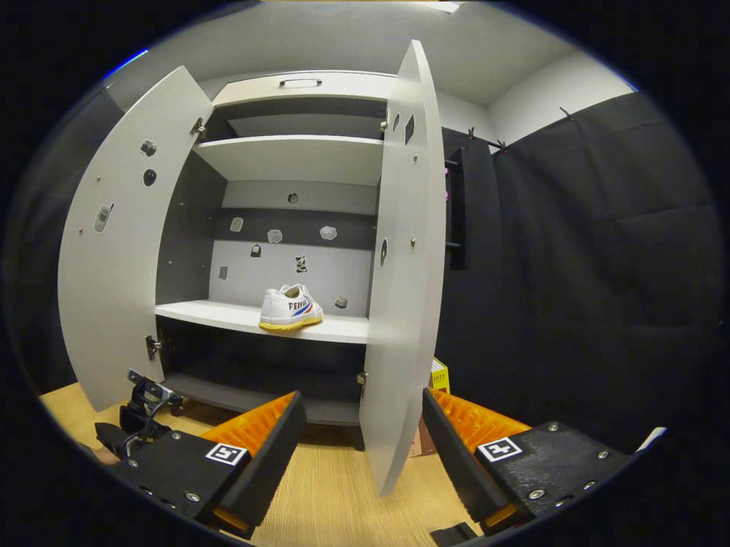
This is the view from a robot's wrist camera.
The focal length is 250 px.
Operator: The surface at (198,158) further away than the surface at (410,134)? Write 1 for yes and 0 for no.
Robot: 1
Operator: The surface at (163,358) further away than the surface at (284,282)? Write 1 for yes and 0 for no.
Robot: 0
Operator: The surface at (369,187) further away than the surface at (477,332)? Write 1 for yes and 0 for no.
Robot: 0
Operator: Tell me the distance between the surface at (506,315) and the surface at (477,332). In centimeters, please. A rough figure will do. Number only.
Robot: 15
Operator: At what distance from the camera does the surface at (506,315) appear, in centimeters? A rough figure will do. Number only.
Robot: 82
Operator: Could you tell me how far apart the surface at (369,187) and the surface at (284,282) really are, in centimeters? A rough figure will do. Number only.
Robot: 43
